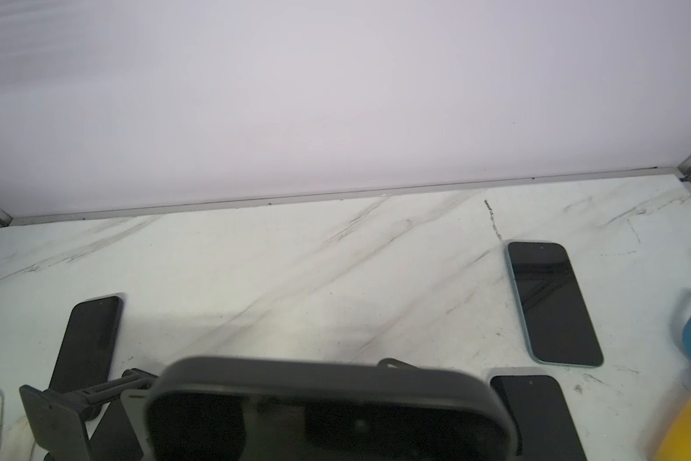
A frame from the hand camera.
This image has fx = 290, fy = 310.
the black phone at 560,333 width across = 0.077 m
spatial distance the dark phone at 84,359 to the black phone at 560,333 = 0.579 m
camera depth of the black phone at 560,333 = 0.335 m
